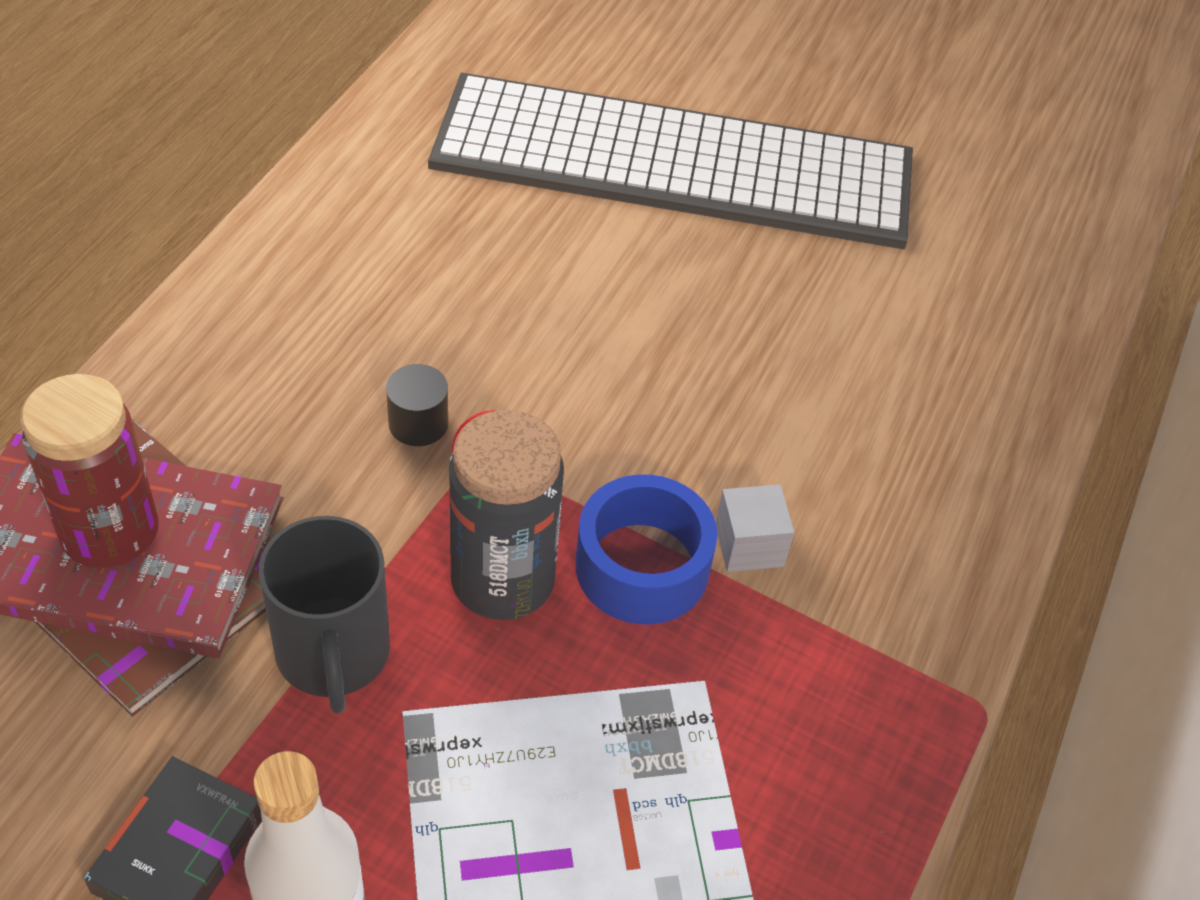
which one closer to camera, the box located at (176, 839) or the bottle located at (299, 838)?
the bottle
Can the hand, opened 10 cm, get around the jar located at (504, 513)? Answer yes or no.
yes
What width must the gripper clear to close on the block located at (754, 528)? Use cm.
roughly 5.7 cm
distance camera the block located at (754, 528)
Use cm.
roughly 107.9 cm
